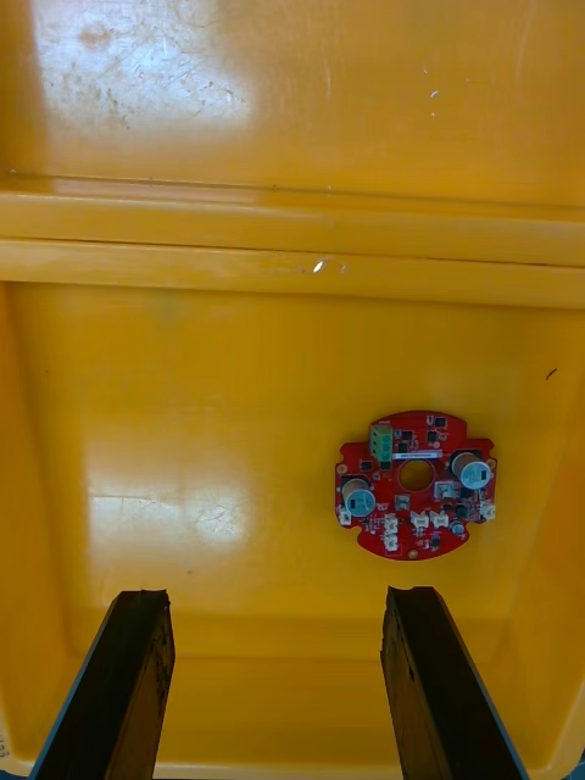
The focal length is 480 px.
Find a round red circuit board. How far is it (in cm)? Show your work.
Location: (411, 485)
Opposite edges: (335, 485), (494, 485)
Apparent span = 494 − 335 = 159 px
Actual span ≈ 9.0 cm
Distance = focal length × actual span / apparent span = 480 × 9.0 / 159 = 27.2 cm
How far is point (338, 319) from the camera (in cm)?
24.2
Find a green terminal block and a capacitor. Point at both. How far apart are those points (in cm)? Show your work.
Green terminal block: pixel (380, 440), depth ≈ 25.5 cm
Capacitor: pixel (468, 469), depth ≈ 25.2 cm
Gap across the image ≈ 4.8 cm
Depth gap = 25.5 − 25.2 = 0.3 cm
Total distance = √(gap across the image² + depth gap²) = √(4.8² + 0.3²) = 4.8 cm
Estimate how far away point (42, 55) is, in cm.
20.0
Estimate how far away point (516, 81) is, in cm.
20.5
